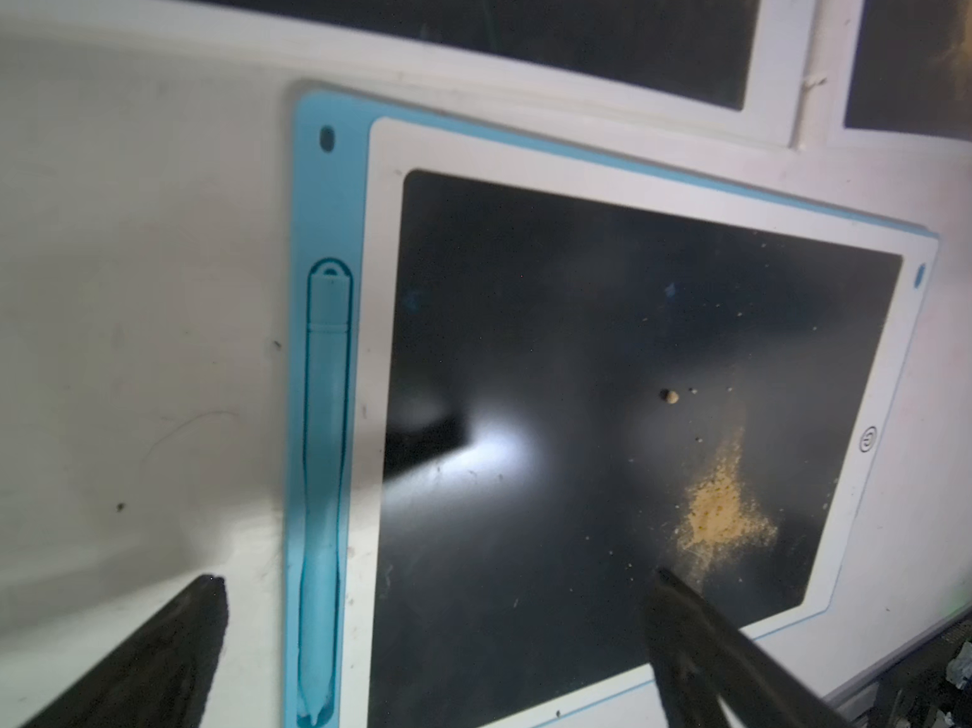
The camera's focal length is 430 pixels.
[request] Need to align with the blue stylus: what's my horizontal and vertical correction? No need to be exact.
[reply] left by 2 cm, up by 6 cm
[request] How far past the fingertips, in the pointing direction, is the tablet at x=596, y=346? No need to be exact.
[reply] 6 cm
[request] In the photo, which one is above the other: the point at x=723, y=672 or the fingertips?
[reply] the fingertips
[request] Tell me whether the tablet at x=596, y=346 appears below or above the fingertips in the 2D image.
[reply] above
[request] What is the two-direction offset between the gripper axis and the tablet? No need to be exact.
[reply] right by 5 cm, up by 3 cm
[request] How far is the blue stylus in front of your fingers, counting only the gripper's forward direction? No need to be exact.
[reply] 3 cm
